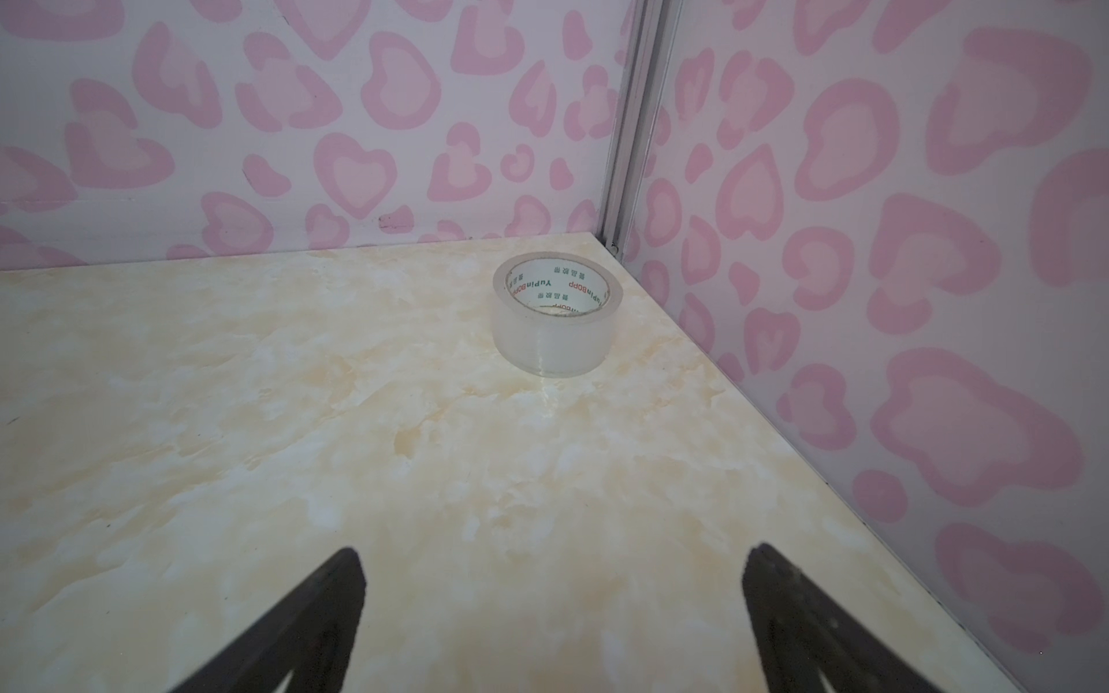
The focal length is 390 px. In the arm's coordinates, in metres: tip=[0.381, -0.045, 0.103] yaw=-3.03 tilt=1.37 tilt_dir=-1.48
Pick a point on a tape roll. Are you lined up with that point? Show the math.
Tape roll: at (556, 294)
Where the gripper would land if it went straight down: (527, 688)
Error right in the picture ≈ 0.015 m
Error up in the picture ≈ 0.255 m
Picture right, in the arm's axes = (cos(yaw), sin(yaw)) = (cos(-3.03), sin(-3.03)) = (-0.994, -0.111)
Picture up, in the arm's axes = (-sin(yaw), cos(yaw)) = (0.111, -0.994)
Move = error right * picture right + error up * picture up = 0.015 * (-0.994, -0.111) + 0.255 * (0.111, -0.994) = (0.013, -0.255) m
Goal = tip + move = (0.381, -0.045) + (0.013, -0.255) = (0.394, -0.300) m
Length of the move = sqrt(0.013^2 + (-0.255)^2) = 0.255 m
Lined up (within 0.02 m)? 0.255 >= 0.02, so no
